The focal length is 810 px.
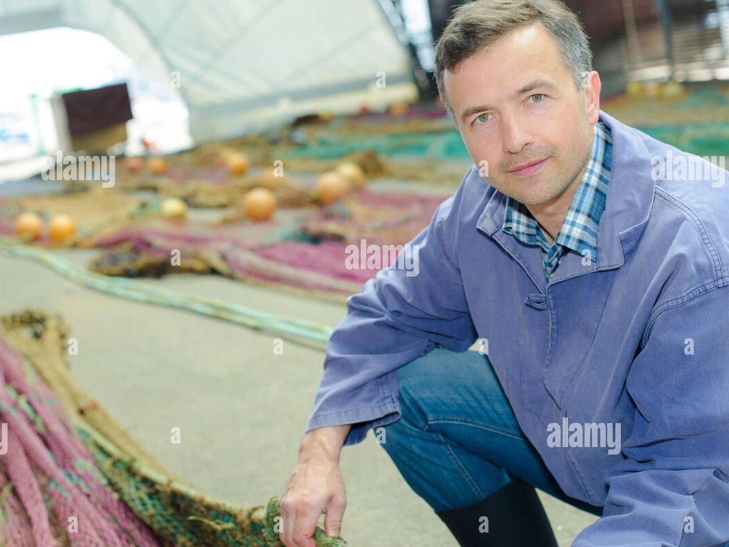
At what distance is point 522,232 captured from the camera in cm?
156

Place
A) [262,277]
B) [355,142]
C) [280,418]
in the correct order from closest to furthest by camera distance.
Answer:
[280,418], [262,277], [355,142]

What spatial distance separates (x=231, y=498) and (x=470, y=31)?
65.7 inches

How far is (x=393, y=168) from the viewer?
7.13 metres

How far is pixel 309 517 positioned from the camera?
161 centimetres

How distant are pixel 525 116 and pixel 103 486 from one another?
5.18 ft

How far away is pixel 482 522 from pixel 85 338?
291 centimetres

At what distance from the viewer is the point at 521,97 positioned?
146cm

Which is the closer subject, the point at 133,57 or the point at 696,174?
the point at 696,174

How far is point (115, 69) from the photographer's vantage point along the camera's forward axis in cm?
2306

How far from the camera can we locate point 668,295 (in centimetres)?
124

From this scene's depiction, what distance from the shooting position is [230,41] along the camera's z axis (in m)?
14.3

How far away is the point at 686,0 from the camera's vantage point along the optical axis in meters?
10.1

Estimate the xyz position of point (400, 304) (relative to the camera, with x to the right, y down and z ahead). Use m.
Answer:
(0.08, 0.07, 1.86)

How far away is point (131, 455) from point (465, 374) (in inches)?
45.1

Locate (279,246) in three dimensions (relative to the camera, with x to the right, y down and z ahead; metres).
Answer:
(-0.52, -0.16, 4.97)

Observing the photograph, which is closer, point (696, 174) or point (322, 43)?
point (696, 174)

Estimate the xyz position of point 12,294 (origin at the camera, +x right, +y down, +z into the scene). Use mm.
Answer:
(-2265, 138, 5236)

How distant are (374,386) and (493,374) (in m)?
0.27

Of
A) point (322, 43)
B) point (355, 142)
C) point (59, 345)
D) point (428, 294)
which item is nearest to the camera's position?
point (428, 294)

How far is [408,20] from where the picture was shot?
42.4ft

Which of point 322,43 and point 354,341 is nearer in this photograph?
point 354,341

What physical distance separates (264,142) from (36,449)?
374 inches
